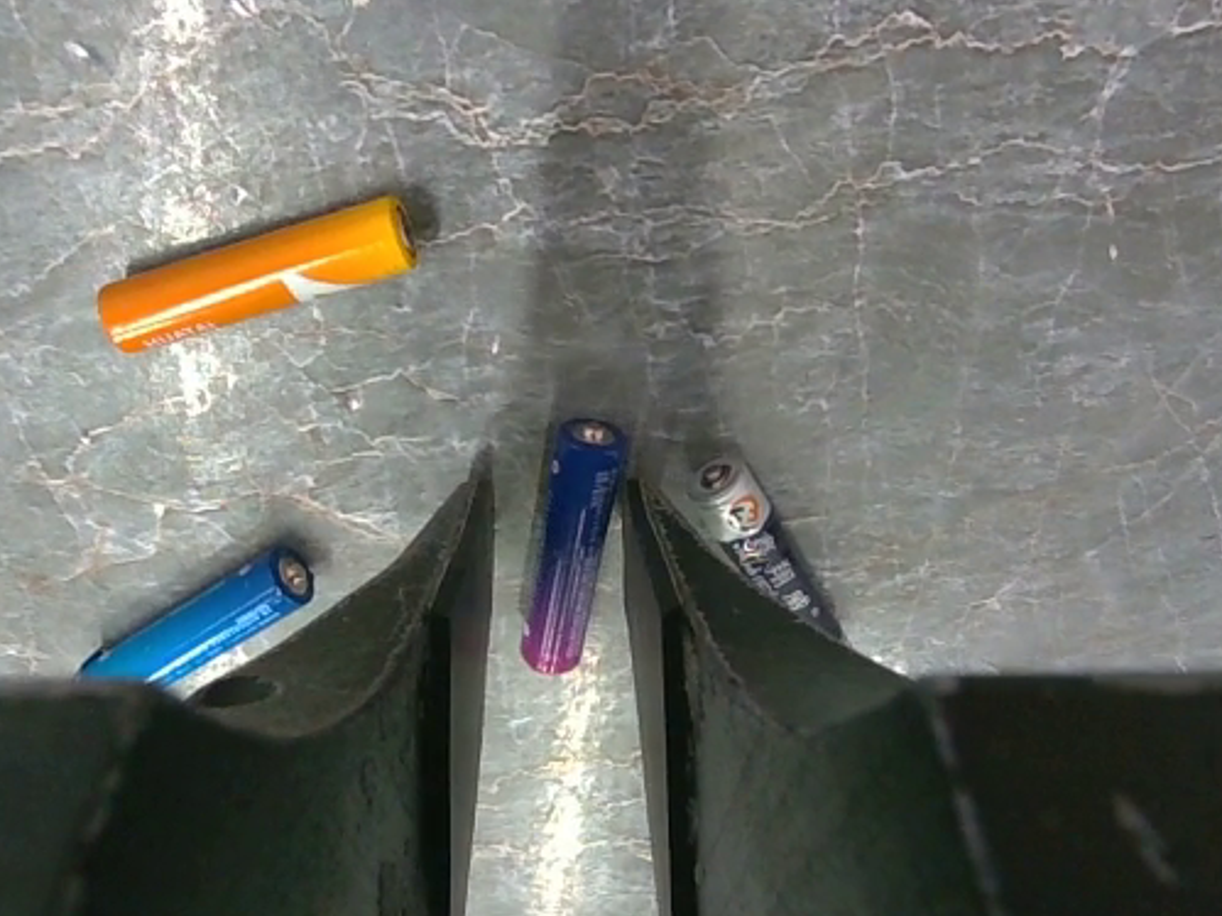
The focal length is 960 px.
How long is the orange battery at pixel (331, 253) from one end to the other? Report lengths in centimeters. Round it. Format: JSON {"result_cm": 4}
For the log: distance between the dark battery at pixel (586, 461) and the orange battery at pixel (331, 253)? Report lengths in centimeters. Round it. Format: JSON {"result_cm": 5}
